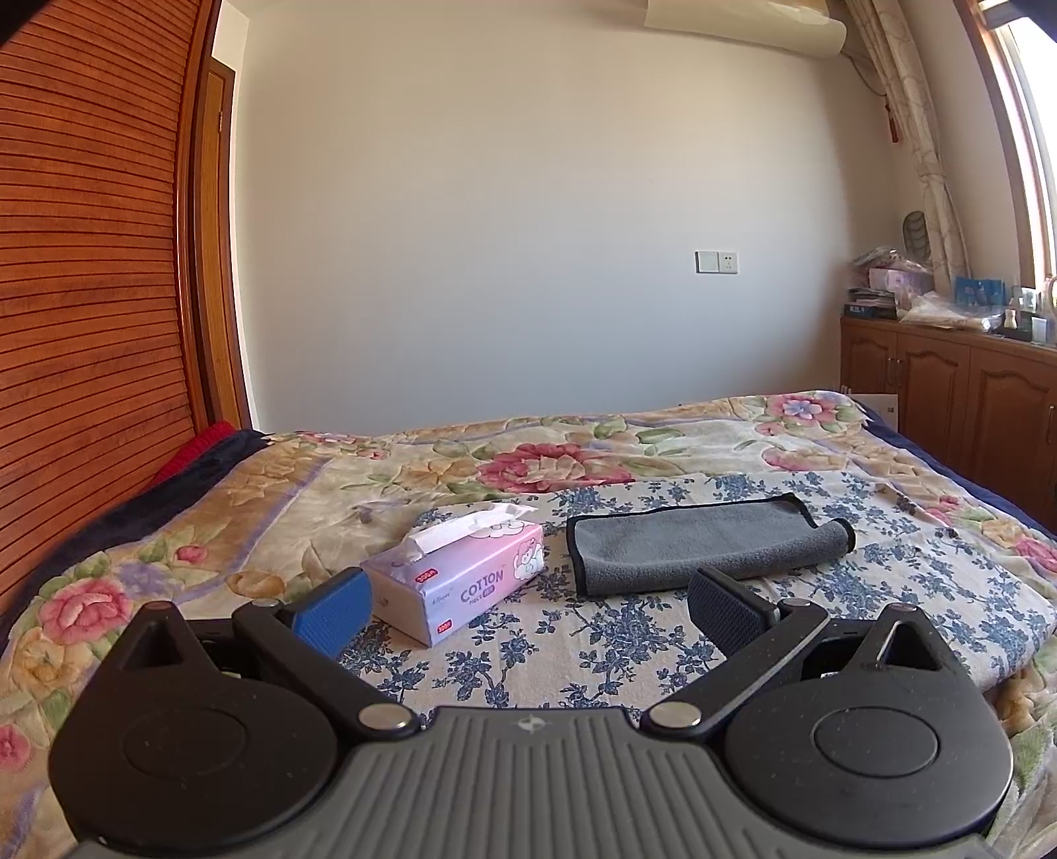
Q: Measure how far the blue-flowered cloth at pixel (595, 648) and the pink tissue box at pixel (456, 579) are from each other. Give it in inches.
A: About 4 inches
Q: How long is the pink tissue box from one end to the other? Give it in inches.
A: About 6 inches
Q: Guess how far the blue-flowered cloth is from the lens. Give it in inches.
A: About 13 inches
